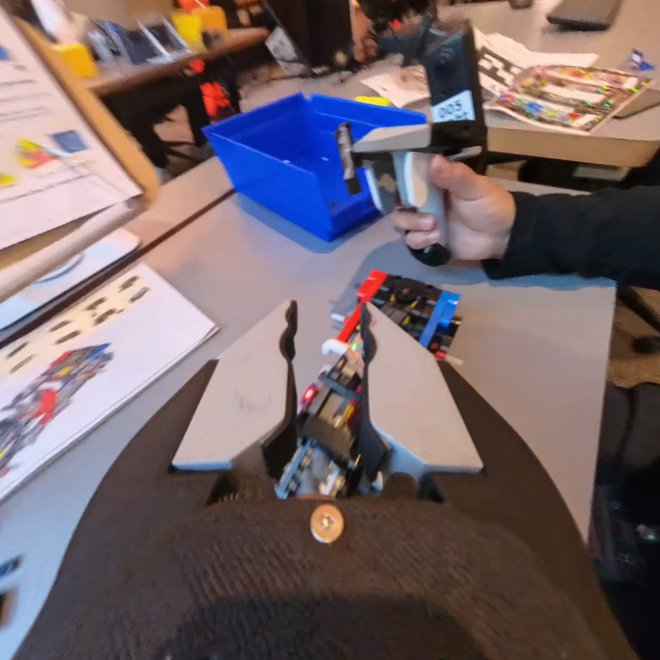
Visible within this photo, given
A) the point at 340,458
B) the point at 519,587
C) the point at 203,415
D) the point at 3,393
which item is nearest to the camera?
the point at 519,587

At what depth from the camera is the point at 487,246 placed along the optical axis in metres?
0.290

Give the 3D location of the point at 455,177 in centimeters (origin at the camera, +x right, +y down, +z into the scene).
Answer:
(10.9, -13.2, 24.0)

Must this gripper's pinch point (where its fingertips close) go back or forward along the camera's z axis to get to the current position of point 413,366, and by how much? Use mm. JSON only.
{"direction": "back", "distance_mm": 61}

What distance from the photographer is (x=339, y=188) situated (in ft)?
1.600

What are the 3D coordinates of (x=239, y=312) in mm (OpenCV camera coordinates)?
(-110, -21, 337)

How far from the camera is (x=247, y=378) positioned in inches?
3.39

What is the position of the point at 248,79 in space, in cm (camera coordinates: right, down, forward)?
(-100.2, -307.8, 339.9)

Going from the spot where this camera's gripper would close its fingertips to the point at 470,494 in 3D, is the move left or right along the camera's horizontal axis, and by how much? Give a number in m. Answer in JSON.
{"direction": "right", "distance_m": 0.030}

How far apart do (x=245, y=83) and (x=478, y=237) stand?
14.374ft

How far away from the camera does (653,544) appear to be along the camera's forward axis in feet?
0.722

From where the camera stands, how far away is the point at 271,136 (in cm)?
51.9

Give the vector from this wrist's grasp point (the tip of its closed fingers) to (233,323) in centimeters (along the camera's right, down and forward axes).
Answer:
(-11.4, 0.7, 17.5)

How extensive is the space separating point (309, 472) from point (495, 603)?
17.1cm

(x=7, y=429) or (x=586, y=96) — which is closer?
(x=7, y=429)

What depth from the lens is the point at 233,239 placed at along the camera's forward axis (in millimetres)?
432

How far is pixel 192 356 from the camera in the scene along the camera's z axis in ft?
0.998

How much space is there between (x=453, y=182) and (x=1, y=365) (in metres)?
0.518

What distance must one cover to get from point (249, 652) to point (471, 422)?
0.205ft

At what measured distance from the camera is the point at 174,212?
503 millimetres

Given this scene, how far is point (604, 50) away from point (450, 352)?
0.818 m

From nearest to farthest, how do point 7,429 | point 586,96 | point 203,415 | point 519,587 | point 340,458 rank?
1. point 519,587
2. point 203,415
3. point 340,458
4. point 7,429
5. point 586,96

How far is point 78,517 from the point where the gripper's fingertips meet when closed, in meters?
0.268

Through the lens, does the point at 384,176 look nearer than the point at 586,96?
Yes

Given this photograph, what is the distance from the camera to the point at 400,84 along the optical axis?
51.5cm

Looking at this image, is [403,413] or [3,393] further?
[3,393]

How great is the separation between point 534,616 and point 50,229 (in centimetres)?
48.9
